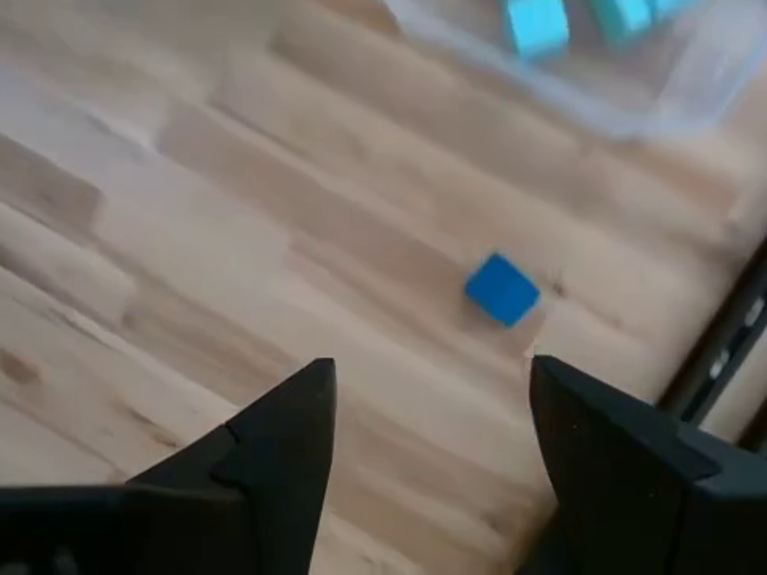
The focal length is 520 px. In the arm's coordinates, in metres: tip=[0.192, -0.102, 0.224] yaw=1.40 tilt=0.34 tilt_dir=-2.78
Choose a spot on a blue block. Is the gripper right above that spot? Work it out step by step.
Blue block: at (502, 289)
Spot straight below the gripper: (469, 293)
Error right in the picture ≈ 0.021 m
Error up in the picture ≈ 0.004 m
Picture right, in the arm's axes = (cos(yaw), sin(yaw)) = (cos(1.40), sin(1.40)) = (0.170, 0.985)
Picture up, in the arm's axes = (-sin(yaw), cos(yaw)) = (-0.985, 0.170)
Move = error right · picture right + error up · picture up = 0.021 · (0.170, 0.985) + 0.004 · (-0.985, 0.170) = (0.000, 0.021) m
New position = tip + move = (0.192, -0.102) + (0.000, 0.021) = (0.192, -0.081) m
Distance to move = √(0.000² + 0.021²) = 0.021 m
Lined up (within 0.02 m)? 0.021 ≥ 0.02, so no
